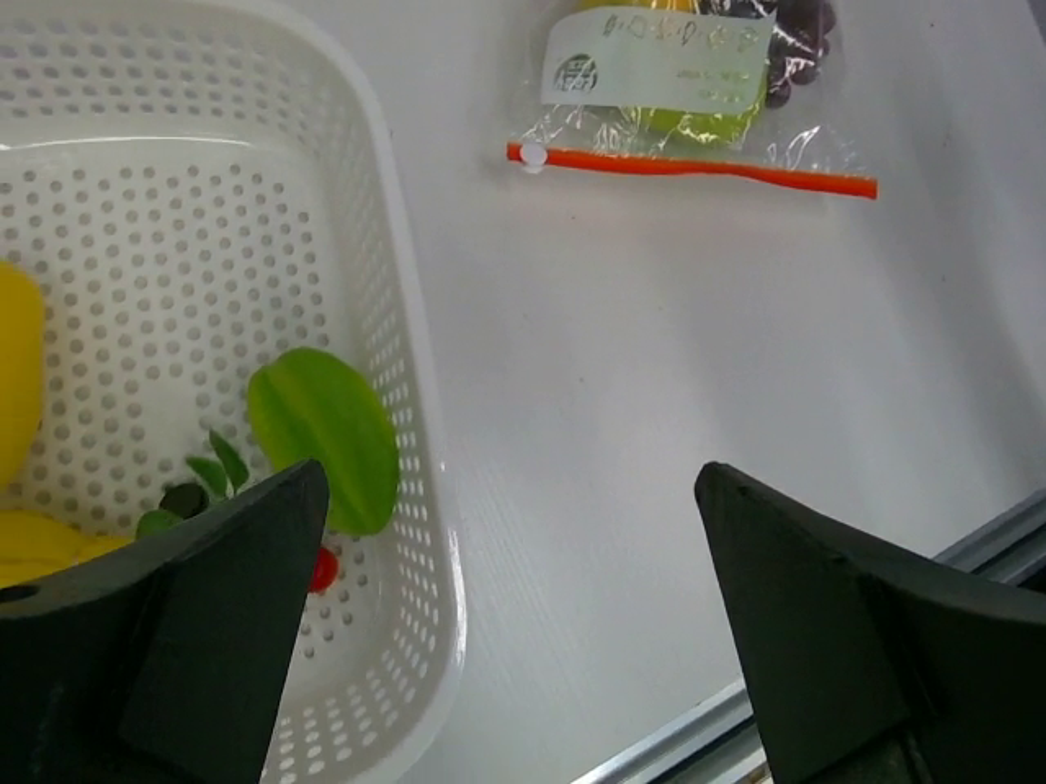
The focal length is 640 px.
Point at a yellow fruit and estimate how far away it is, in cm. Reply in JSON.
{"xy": [20, 294], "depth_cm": 28.0}
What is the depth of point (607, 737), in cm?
37.1
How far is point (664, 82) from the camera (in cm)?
38.2
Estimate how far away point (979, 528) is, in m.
0.483
